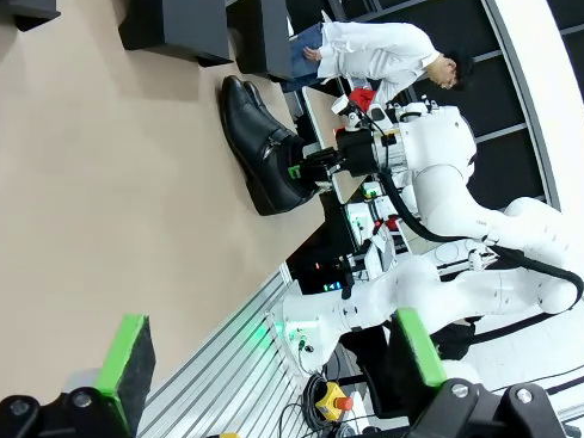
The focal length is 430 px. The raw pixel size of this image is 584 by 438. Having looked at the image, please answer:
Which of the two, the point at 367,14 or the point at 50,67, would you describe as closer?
the point at 50,67

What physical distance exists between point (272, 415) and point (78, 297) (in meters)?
0.670

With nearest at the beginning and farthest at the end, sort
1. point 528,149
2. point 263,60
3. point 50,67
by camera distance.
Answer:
point 50,67 < point 263,60 < point 528,149

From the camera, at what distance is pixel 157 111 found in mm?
559

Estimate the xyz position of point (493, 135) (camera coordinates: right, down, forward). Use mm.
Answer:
(2054, -828, 4015)

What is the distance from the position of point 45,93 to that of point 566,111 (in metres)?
4.403

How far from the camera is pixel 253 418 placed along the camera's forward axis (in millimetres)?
822

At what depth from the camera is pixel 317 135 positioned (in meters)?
1.987

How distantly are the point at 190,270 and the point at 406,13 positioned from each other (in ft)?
14.547

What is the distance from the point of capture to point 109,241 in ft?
1.346

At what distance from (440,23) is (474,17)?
380mm

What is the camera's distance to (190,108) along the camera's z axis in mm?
650

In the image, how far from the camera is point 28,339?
0.943ft

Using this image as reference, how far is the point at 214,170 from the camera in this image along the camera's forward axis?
67.1cm

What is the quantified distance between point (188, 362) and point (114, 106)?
439mm

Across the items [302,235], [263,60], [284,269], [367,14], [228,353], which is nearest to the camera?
[228,353]

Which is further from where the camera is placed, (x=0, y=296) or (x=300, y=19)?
(x=300, y=19)

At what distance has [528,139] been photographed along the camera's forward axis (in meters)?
3.895

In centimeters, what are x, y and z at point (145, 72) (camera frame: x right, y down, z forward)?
(-20.2, -20.2, 55.0)

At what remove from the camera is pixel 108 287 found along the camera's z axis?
393 mm

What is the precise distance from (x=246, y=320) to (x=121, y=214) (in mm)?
534

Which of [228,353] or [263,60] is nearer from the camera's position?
[228,353]

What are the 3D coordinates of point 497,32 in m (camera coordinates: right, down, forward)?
(2.082, -1.841, 3.730)
